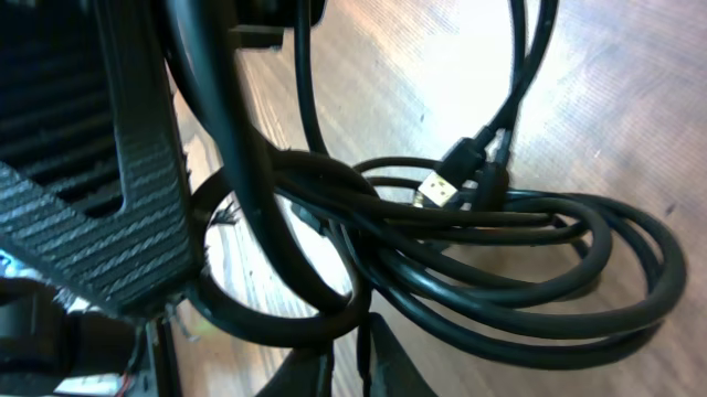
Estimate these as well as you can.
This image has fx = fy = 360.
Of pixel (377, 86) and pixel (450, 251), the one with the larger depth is pixel (377, 86).
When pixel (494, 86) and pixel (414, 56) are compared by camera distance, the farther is pixel (414, 56).
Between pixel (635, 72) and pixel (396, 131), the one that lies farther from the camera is pixel (396, 131).
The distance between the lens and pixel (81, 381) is 32.6 cm.
